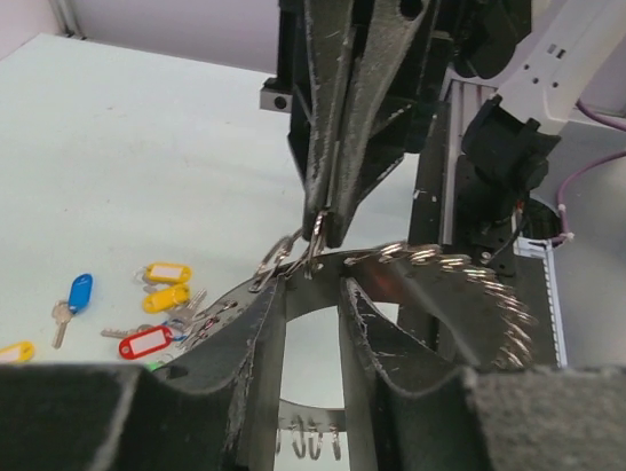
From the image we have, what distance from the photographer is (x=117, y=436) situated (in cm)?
3.6

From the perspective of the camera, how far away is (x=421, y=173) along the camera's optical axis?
62.1 centimetres

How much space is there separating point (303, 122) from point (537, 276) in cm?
41.6

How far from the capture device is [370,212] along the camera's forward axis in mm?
565

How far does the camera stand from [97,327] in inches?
17.17

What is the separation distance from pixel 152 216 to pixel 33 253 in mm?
131

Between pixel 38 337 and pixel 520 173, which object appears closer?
pixel 38 337

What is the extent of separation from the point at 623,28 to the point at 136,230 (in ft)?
1.714

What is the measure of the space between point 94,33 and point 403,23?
0.918 metres

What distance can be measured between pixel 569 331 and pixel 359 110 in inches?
17.00

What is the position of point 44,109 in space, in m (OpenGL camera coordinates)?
(-0.399, 0.187, -0.658)

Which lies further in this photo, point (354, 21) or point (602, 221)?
point (602, 221)

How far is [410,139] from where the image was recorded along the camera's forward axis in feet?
0.659

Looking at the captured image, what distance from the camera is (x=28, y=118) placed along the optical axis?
2.104 ft

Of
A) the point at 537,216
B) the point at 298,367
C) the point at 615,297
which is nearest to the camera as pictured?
the point at 298,367

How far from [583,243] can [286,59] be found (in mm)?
497

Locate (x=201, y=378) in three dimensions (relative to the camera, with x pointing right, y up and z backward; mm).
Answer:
(-17, -22, -70)

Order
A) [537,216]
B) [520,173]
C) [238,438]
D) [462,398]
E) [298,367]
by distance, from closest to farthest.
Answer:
[462,398] < [238,438] < [298,367] < [520,173] < [537,216]

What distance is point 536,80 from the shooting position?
16.87 inches

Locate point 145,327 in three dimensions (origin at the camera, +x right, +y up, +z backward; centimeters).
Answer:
(-16.3, -8.9, -43.6)

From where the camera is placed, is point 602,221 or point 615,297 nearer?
point 615,297

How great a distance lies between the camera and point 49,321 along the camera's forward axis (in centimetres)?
43.7

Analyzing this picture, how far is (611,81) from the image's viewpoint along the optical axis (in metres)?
0.720
